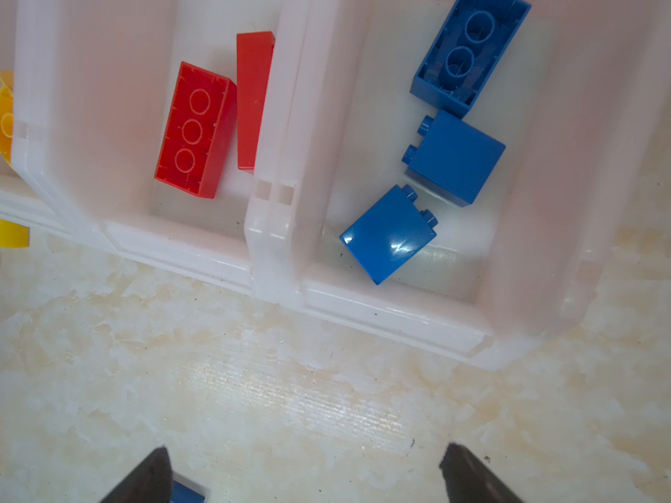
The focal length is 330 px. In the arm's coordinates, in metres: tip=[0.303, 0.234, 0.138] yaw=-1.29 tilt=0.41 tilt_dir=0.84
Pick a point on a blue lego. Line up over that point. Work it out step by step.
Blue lego: at (483, 23)
Where the gripper would land: (346, 336)
Gap right in the image ≈ 0.066 m
Gap up in the image ≈ 0.157 m
Image right, in the arm's axes = (cos(yaw), sin(yaw)) = (cos(-1.29), sin(-1.29)) = (0.277, -0.961)
Image up, in the arm's axes = (-sin(yaw), cos(yaw)) = (0.961, 0.277)
Move = gap right × image right + gap up × image up = 0.066 × (0.277, -0.961) + 0.157 × (0.961, 0.277) = (0.169, -0.020) m
Target = tip + move = (0.303, 0.234) + (0.169, -0.020) = (0.472, 0.214) m
Distance to move = √(0.169² + (-0.020)²) = 0.170 m
Lined up before the move (within 0.02 m)? 0.170 ≥ 0.02, so no
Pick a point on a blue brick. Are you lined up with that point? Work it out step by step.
Blue brick: at (187, 501)
Where the gripper would land: (346, 336)
Gap right in the image ≈ -0.118 m
Gap up in the image ≈ -0.126 m
Image right, in the arm's axes = (cos(yaw), sin(yaw)) = (cos(-1.29), sin(-1.29)) = (0.277, -0.961)
Image up, in the arm's axes = (-sin(yaw), cos(yaw)) = (0.961, 0.277)
Move = gap right × image right + gap up × image up = -0.118 × (0.277, -0.961) + (-0.126) × (0.961, 0.277) = (-0.154, 0.078) m
Target = tip + move = (0.303, 0.234) + (-0.154, 0.078) = (0.149, 0.312) m
Distance to move = √((-0.154)² + 0.078²) = 0.173 m
Lined up (within 0.02 m)? 0.173 ≥ 0.02, so no
